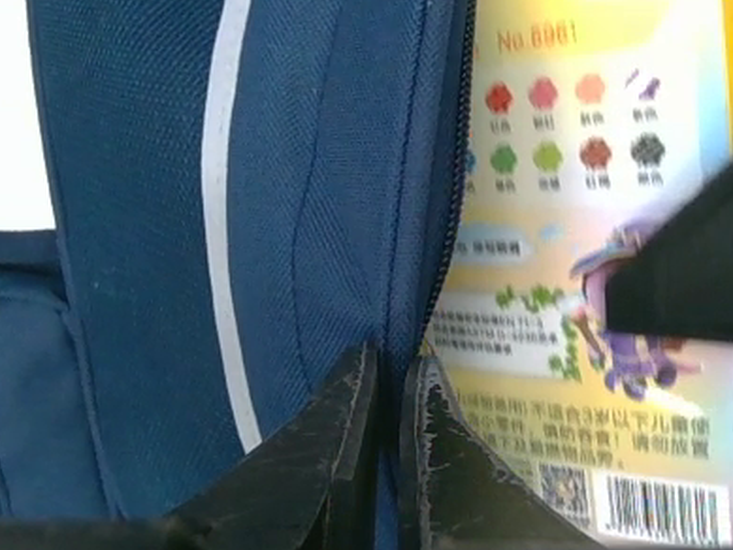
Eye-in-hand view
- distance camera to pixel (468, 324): 19.2 centimeters
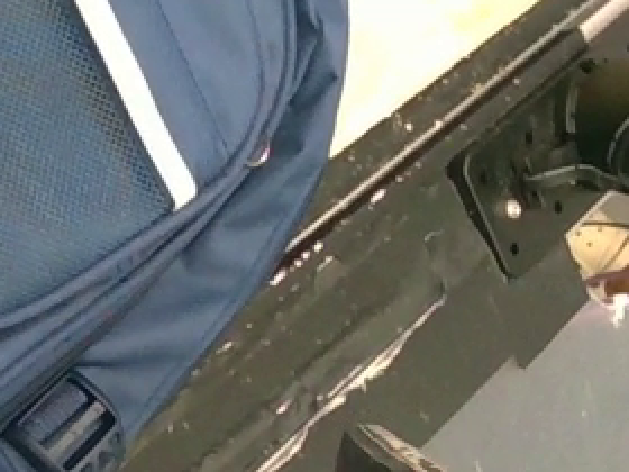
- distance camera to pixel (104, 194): 30.4 centimeters
